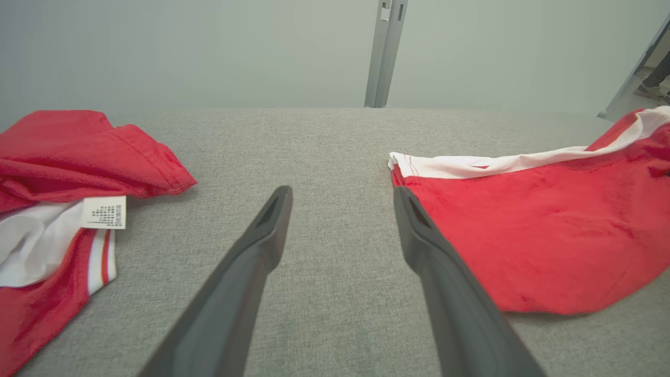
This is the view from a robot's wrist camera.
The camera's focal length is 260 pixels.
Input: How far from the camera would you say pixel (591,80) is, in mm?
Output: 866 mm.
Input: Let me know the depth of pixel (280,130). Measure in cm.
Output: 33.1 cm.
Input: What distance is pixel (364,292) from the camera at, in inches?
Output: 6.8 in.
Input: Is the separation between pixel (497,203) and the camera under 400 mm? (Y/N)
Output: Y.
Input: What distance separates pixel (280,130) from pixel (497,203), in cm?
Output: 25.8 cm.
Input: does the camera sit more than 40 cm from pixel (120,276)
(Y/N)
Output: N.
